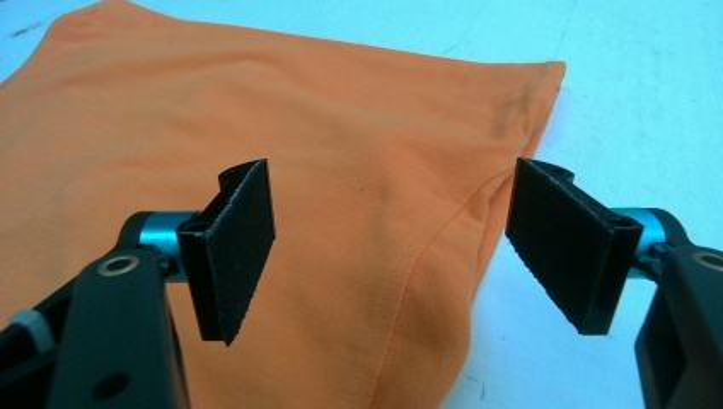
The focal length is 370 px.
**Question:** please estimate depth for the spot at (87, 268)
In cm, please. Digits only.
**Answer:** 6.8

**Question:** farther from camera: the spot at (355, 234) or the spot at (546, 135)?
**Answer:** spot at (546, 135)

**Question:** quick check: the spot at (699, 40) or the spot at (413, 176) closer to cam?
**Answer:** spot at (413, 176)

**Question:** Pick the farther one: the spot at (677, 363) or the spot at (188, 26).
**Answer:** spot at (188, 26)

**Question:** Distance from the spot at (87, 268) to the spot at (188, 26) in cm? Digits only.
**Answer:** 35.7

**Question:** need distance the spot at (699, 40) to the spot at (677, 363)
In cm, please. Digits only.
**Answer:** 30.7

